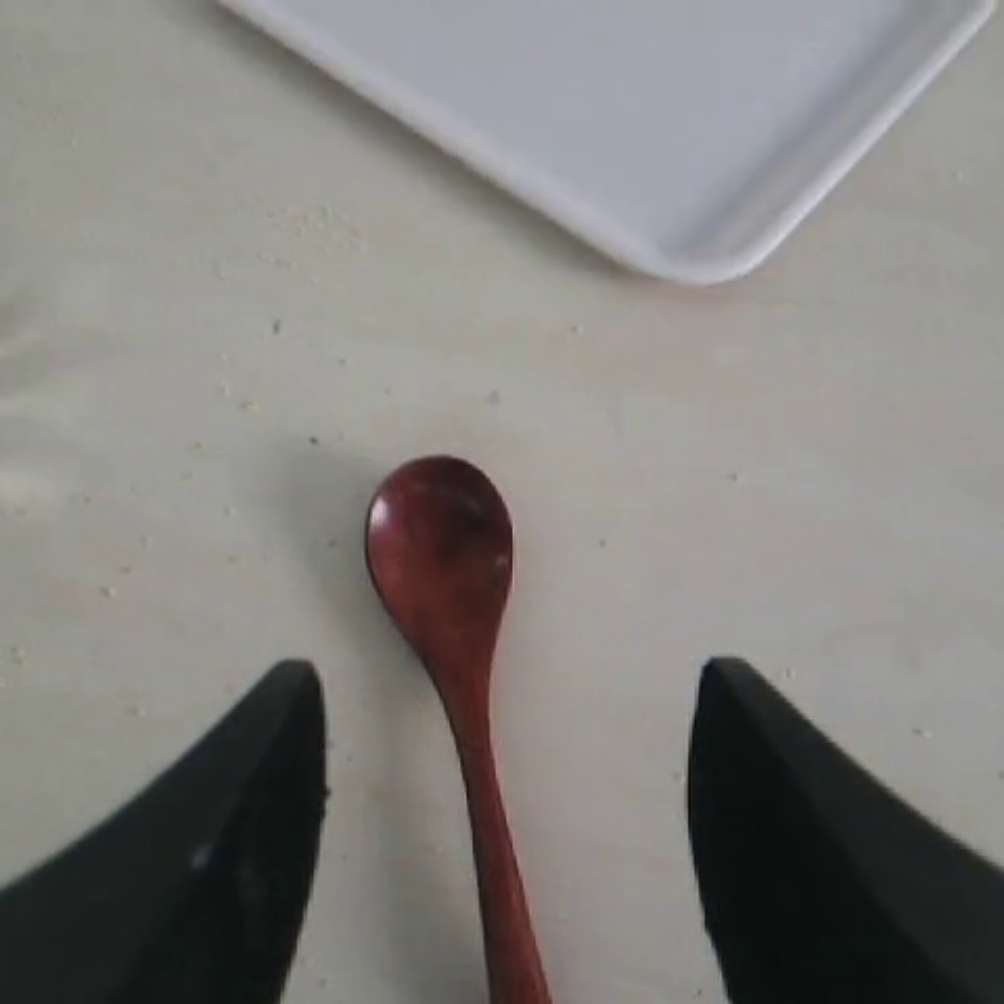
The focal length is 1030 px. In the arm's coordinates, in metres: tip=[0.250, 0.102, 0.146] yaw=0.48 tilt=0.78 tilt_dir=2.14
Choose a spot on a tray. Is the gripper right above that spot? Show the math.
Tray: at (678, 130)
Spot straight below the gripper: (547, 836)
Offset right in the picture ≈ 0.045 m
Offset up in the picture ≈ 0.231 m
Picture right, in the arm's axes = (cos(yaw), sin(yaw)) = (cos(0.48), sin(0.48)) = (0.887, 0.462)
Picture up, in the arm's axes = (-sin(yaw), cos(yaw)) = (-0.462, 0.887)
Move = offset right · picture right + offset up · picture up = 0.045 · (0.887, 0.462) + 0.231 · (-0.462, 0.887) = (-0.067, 0.226) m
New position = tip + move = (0.250, 0.102) + (-0.067, 0.226) = (0.183, 0.328) m
Length of the move = √((-0.067)² + 0.226²) = 0.236 m
Lined up (within 0.02 m)? 0.236 ≥ 0.02, so no
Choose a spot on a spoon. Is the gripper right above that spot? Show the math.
Spoon: at (438, 528)
Spot straight below the gripper: (547, 836)
Offset right in the picture ≈ -0.029 m
Offset up in the picture ≈ 0.076 m
Picture right, in the arm's axes = (cos(yaw), sin(yaw)) = (cos(0.48), sin(0.48)) = (0.887, 0.462)
Picture up, in the arm's axes = (-sin(yaw), cos(yaw)) = (-0.462, 0.887)
Move = offset right · picture right + offset up · picture up = -0.029 · (0.887, 0.462) + 0.076 · (-0.462, 0.887) = (-0.061, 0.054) m
New position = tip + move = (0.250, 0.102) + (-0.061, 0.054) = (0.189, 0.156) m
Length of the move = √((-0.061)² + 0.054²) = 0.081 m
Lined up (within 0.02 m)? 0.081 ≥ 0.02, so no
